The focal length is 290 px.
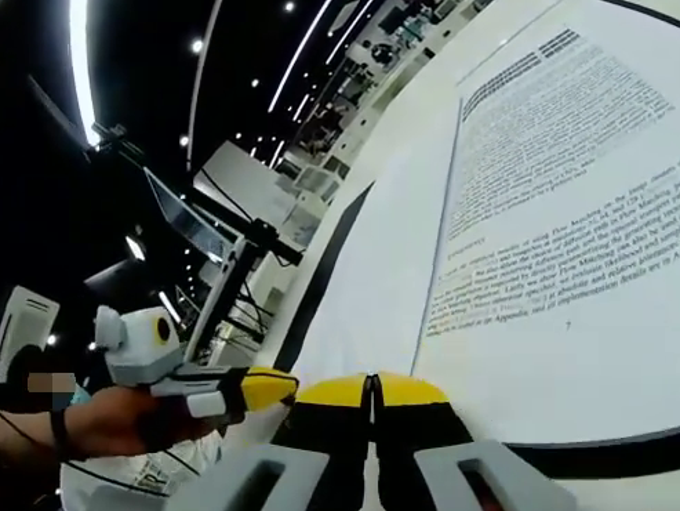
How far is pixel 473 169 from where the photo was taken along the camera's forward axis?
0.523 ft

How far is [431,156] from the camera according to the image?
0.805ft

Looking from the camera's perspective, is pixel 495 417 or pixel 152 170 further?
pixel 152 170

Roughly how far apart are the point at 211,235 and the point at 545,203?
53.5cm

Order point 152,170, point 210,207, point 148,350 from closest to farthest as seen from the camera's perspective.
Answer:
1. point 148,350
2. point 152,170
3. point 210,207

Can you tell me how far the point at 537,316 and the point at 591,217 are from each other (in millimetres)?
38

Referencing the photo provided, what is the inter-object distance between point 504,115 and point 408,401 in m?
0.180

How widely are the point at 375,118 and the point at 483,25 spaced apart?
2144mm

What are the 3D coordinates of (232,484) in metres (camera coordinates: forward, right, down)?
(0.046, -0.025, 0.050)

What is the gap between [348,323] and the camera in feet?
0.679

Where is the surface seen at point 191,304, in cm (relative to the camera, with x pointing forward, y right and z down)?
(135.7, -77.5, 25.3)

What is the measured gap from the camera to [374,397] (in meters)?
0.100

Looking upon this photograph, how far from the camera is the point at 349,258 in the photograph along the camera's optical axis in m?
0.303

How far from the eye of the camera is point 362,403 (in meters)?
0.082

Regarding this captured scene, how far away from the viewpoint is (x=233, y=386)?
22.4 centimetres

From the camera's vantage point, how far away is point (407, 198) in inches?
9.49

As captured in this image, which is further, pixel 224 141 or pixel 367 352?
pixel 224 141
